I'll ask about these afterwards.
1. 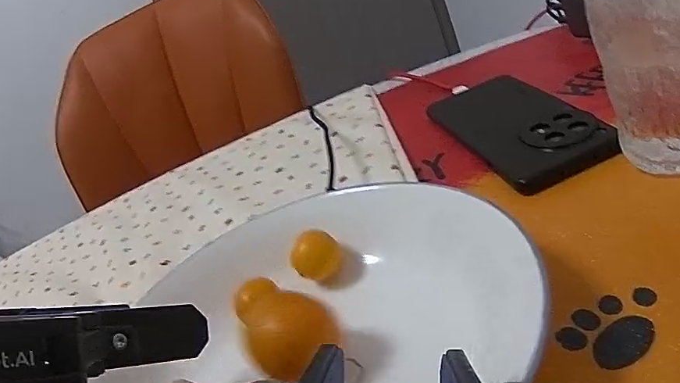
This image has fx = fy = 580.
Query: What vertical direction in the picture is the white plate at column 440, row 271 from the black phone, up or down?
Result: down
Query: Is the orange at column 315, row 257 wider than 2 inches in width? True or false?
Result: false
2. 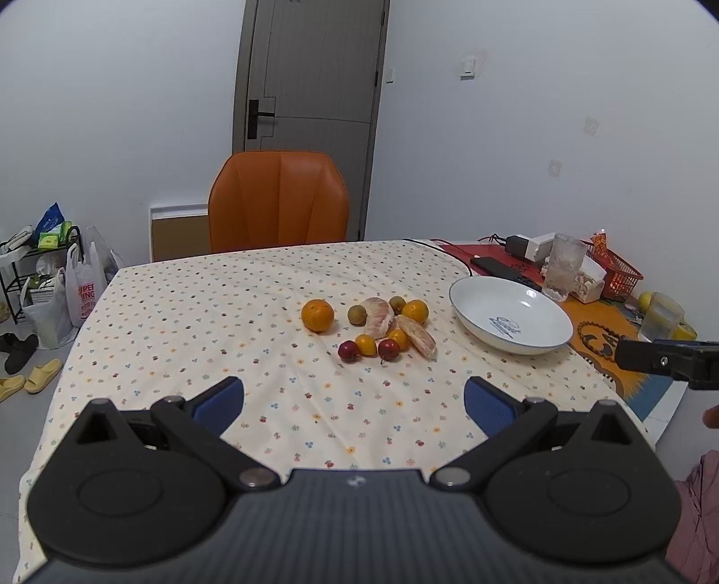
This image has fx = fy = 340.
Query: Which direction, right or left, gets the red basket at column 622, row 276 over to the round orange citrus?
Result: left
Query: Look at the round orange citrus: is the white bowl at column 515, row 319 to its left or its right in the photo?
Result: right
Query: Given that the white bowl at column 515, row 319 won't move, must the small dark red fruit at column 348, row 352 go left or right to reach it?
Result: right
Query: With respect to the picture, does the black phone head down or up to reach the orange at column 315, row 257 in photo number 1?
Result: down
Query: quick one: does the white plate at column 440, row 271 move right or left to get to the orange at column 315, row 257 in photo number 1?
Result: left
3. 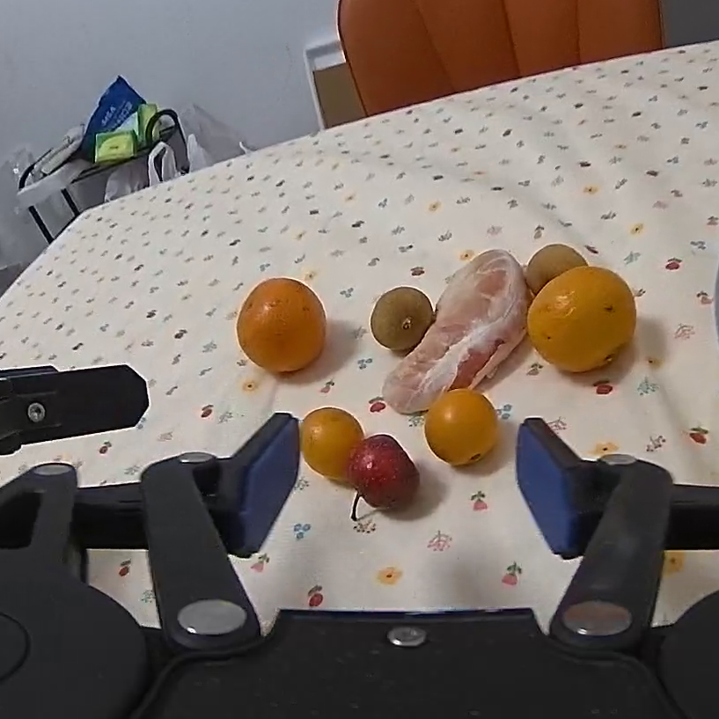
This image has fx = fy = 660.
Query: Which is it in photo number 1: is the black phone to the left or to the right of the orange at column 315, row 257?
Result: right
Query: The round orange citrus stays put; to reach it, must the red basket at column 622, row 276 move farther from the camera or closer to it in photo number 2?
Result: closer
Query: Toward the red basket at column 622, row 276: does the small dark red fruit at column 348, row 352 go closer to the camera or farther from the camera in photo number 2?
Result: farther
